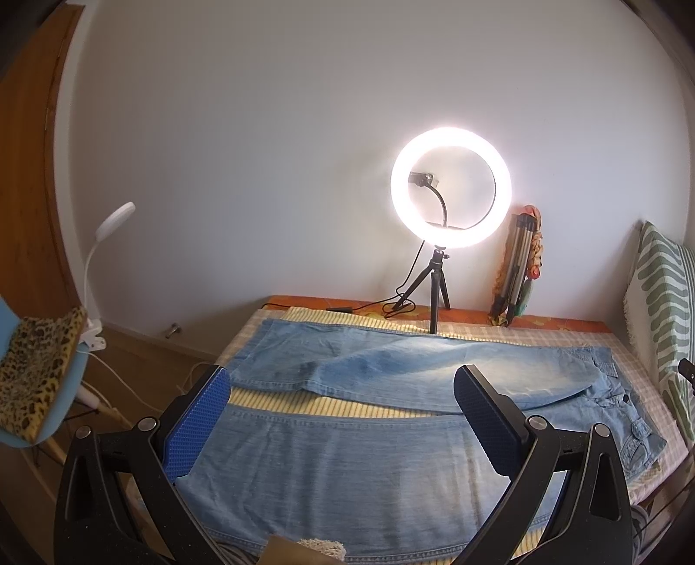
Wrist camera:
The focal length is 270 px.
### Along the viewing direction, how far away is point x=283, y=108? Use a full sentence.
From the viewpoint of this photo, point x=283, y=108 is 21.3 inches away.

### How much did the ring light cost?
The price of the ring light cannot be determined from the photo.

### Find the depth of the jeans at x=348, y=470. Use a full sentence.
The jeans at x=348, y=470 lies at roughly 11.9 inches from the camera.

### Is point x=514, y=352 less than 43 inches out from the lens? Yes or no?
yes

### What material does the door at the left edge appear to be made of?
It appears to be wood.

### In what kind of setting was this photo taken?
It appears to have been taken indoors, in a room with a plain, pale wall.

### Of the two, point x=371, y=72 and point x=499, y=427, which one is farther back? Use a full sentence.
From the camera's viewpoint, the farther of point x=371, y=72 and point x=499, y=427 is point x=371, y=72.

